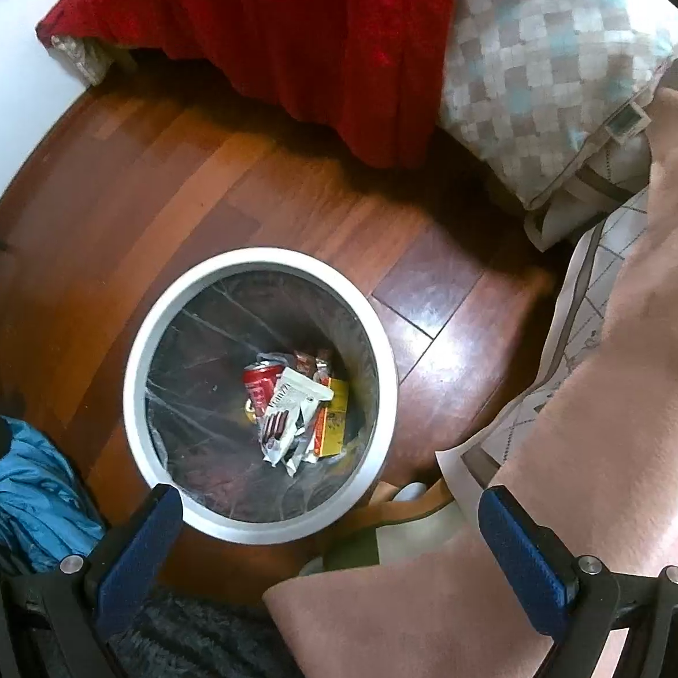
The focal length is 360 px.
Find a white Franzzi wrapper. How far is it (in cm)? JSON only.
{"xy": [295, 401], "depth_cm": 41.1}
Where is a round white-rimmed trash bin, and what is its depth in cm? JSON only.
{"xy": [244, 302], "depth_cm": 35.1}
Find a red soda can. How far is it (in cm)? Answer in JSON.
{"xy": [260, 377], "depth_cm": 44.7}
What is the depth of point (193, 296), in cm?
30.8
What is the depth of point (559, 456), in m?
0.156
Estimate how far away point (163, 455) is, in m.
0.306
